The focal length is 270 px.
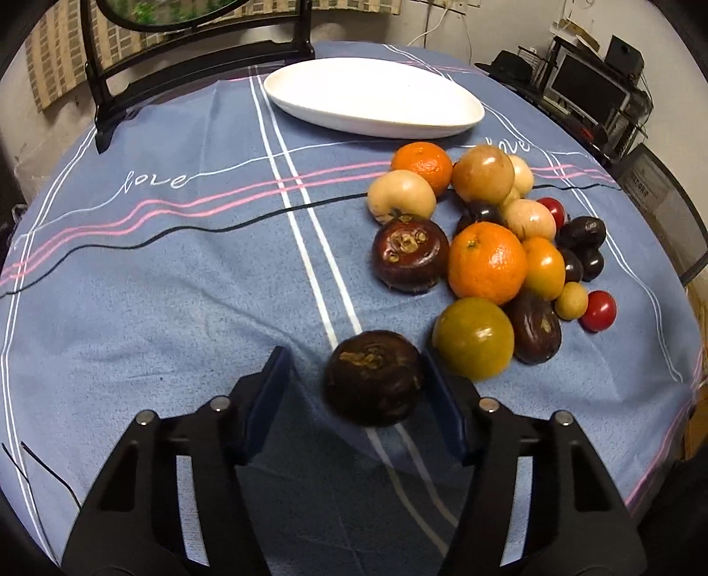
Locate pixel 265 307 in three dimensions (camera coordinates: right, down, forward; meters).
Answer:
(-0.046, 0.014, 0.135)

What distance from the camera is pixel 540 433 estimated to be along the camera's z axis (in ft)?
0.199

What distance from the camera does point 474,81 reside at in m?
0.370

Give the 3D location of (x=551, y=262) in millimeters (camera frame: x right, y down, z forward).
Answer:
(119, -11, 132)

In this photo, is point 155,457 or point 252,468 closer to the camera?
point 155,457

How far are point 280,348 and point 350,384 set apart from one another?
0.033 meters

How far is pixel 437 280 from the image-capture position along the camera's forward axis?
13.8 centimetres

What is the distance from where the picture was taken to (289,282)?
14.5cm

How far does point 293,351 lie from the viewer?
0.123 meters

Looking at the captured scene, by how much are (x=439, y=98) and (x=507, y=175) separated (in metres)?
0.230

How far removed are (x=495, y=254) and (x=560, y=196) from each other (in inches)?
7.81

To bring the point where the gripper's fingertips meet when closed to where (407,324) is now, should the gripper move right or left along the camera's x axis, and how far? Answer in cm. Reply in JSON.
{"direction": "right", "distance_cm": 2.9}

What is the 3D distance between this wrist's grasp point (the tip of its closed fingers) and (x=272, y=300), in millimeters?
49

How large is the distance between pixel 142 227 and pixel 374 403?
0.186 metres

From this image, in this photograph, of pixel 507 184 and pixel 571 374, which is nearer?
pixel 571 374

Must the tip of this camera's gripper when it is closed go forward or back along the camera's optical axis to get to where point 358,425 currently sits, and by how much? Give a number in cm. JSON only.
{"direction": "back", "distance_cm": 2.4}

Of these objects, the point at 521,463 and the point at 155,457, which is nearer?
the point at 155,457

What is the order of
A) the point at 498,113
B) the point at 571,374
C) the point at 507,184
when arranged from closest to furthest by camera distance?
the point at 571,374, the point at 507,184, the point at 498,113

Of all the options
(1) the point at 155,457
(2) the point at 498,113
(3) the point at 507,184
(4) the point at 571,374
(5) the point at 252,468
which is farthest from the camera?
(2) the point at 498,113

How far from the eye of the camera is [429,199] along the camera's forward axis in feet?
0.500

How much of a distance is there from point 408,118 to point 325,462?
30.6 cm

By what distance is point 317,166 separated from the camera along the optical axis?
0.650 ft

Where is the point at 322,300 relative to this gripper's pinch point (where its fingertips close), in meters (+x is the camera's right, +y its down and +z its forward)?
(-0.016, -0.025, 0.011)

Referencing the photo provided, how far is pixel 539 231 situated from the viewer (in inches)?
5.83

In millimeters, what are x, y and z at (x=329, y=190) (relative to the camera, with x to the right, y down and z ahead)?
(-17, -64, 184)

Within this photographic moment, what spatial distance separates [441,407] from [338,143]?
0.714 ft

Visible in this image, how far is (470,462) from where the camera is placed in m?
0.061
